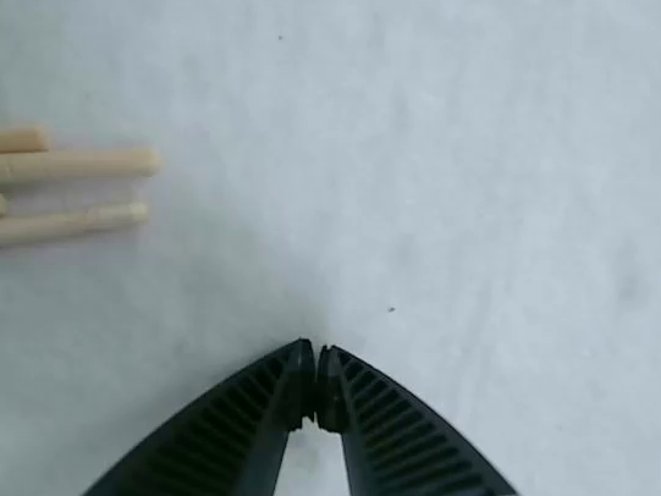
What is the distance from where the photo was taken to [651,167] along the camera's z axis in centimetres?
16.2

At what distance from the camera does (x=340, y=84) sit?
141 millimetres

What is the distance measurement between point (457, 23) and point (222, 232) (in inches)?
3.21

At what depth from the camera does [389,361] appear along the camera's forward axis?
151mm

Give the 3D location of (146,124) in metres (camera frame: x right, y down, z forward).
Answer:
(-0.043, -0.029, 0.131)

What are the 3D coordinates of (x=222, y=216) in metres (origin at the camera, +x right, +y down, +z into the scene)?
(-0.027, -0.008, 0.137)

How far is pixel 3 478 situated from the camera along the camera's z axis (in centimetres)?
13.2

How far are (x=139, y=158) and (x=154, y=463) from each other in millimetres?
71

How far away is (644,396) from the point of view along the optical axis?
17.0 centimetres

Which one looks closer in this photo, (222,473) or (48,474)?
(222,473)

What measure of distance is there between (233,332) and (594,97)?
4.74 inches

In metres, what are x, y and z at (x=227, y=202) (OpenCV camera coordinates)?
(-0.025, -0.011, 0.137)

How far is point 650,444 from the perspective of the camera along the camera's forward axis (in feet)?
0.560

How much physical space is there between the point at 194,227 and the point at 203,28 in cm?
4.7

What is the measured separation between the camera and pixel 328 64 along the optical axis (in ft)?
0.457

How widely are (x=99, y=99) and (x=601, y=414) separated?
16.6cm

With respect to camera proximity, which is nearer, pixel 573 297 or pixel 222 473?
pixel 222 473

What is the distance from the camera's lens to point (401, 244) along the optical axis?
0.489 ft

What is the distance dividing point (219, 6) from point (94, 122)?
4.0 centimetres

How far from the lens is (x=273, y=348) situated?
142 mm
